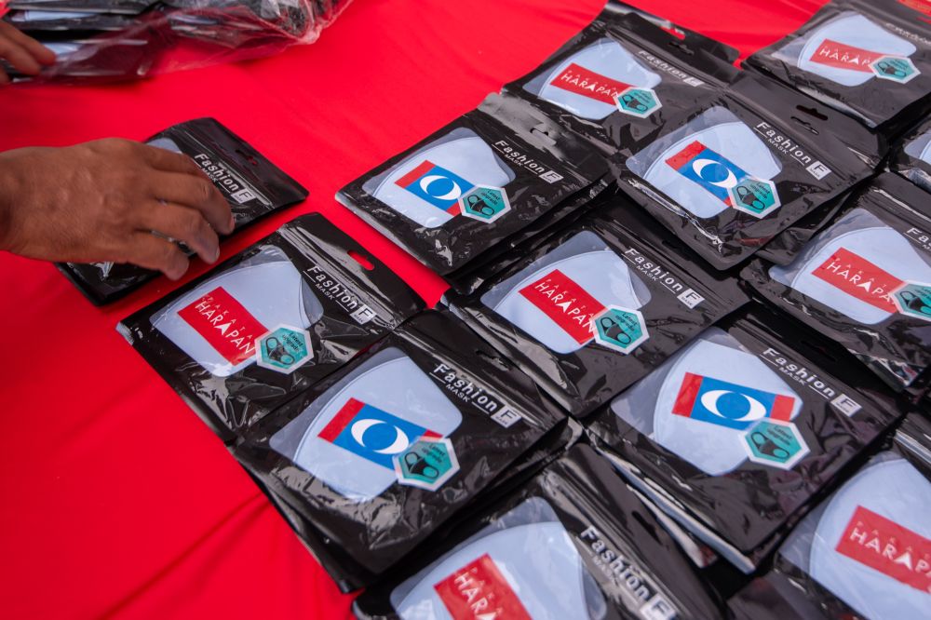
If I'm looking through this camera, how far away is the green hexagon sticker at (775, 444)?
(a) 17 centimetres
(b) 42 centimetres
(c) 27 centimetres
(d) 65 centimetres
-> d
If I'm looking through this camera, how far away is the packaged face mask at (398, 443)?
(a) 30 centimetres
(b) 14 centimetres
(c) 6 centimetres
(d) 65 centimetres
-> d
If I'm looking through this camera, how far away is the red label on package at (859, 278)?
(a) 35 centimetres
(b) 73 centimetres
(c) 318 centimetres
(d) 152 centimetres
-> b
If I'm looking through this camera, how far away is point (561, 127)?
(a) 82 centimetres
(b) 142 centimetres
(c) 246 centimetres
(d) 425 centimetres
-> a
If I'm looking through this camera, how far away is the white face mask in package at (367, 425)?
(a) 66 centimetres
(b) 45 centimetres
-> a
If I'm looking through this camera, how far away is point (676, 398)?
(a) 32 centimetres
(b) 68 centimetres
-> b
